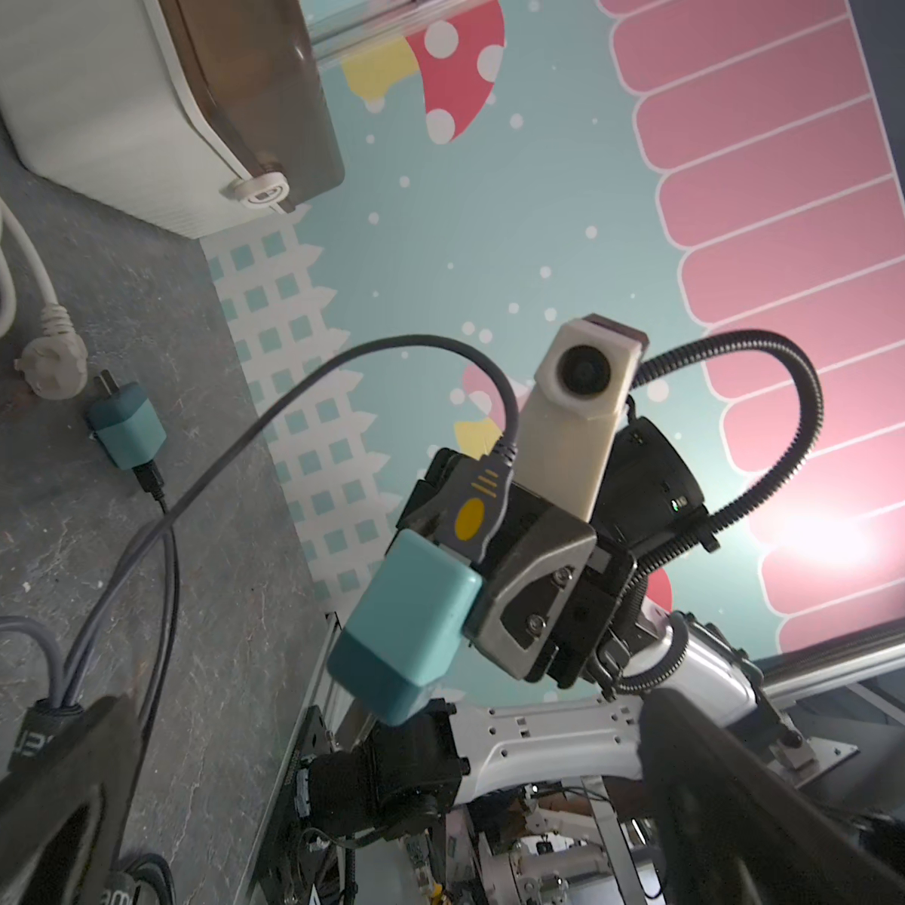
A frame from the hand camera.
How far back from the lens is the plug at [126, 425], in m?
Somewhere near 0.339 m.
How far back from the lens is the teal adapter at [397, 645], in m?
Somewhere near 0.141 m.
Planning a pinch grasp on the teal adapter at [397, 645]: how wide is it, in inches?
It measures about 1.2 in.
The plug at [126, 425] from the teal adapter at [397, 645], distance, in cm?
About 27.2 cm.
